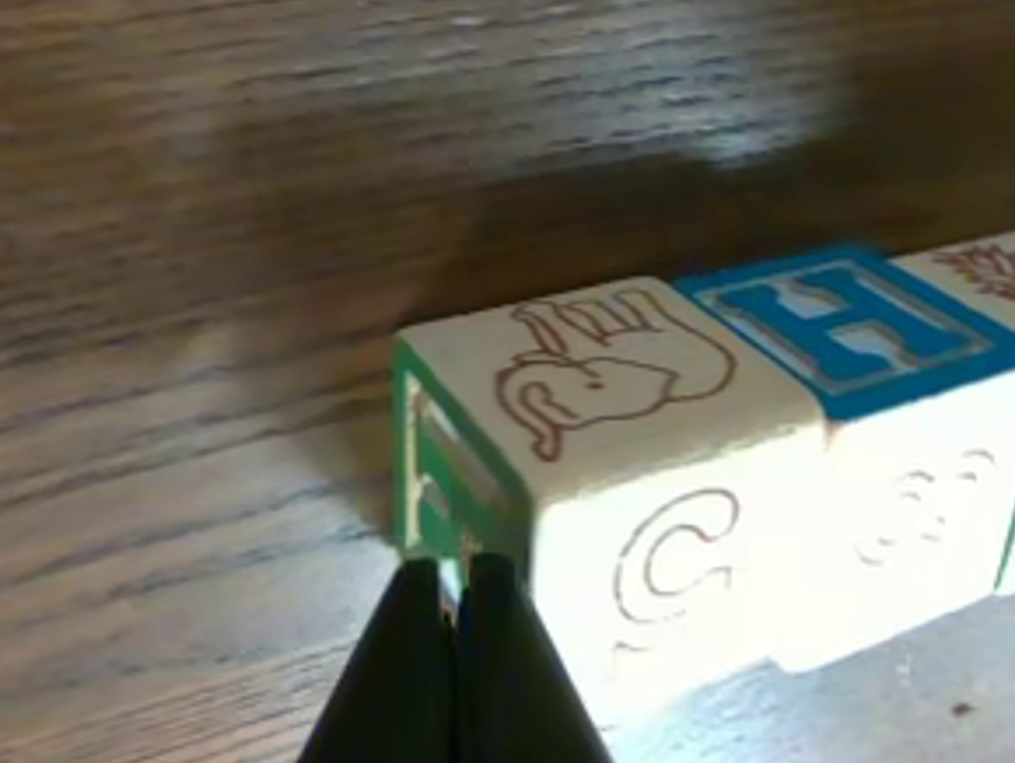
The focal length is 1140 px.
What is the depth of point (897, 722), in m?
0.188
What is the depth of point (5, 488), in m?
0.103
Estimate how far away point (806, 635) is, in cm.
11.3
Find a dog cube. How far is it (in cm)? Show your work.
Location: (925, 376)
Opposite edges: (841, 251), (935, 613)
Span in the image = sqrt((935 - 841)^2 + (613 - 251)^2) = 374 px
Real span ≈ 4.0 cm
Depth = focal length * real span / span in the image = 1140 * 4.0 / 374 = 12.2 cm
